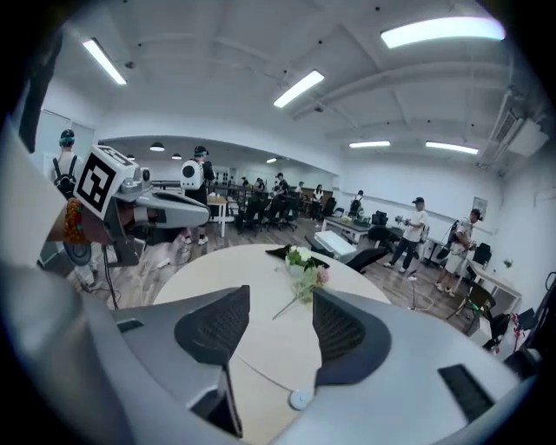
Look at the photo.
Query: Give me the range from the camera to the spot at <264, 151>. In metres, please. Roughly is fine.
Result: ~3.37 m
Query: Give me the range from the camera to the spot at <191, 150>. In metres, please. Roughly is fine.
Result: ~4.00 m
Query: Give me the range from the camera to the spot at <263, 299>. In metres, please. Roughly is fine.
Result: ~0.46 m
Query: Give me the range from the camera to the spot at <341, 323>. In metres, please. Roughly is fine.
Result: ~0.06 m
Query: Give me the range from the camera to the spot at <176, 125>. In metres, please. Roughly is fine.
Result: ~2.08 m
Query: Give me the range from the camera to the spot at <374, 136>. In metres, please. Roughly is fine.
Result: ~2.94 m
